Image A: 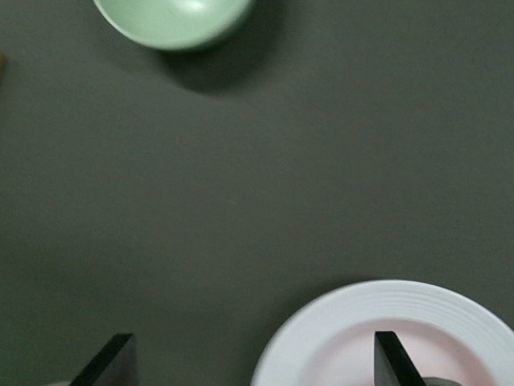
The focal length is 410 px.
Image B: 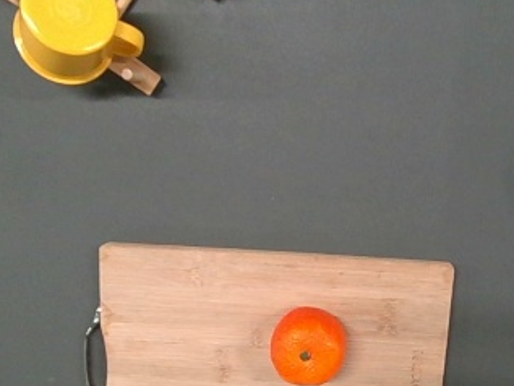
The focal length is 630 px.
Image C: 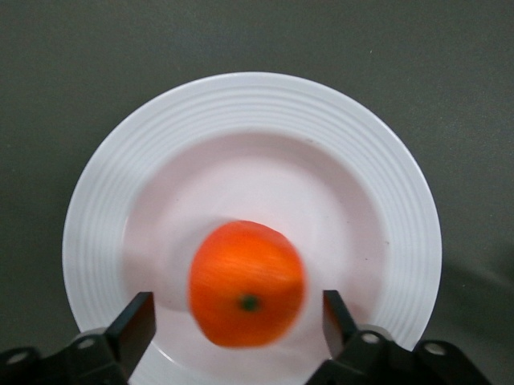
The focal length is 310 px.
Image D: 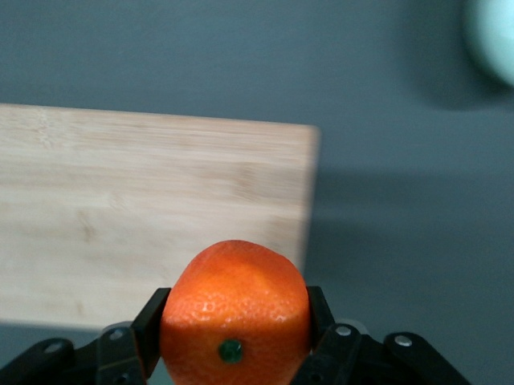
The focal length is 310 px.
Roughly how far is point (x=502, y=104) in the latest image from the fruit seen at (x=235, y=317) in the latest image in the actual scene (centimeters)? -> 29.8cm
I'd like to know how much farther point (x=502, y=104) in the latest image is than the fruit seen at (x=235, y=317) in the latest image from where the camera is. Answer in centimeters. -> 15.2cm
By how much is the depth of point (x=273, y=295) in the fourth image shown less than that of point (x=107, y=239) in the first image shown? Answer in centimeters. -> 25.0cm
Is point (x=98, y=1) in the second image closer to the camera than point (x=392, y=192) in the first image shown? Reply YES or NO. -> NO
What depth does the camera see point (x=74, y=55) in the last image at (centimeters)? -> 26.3cm
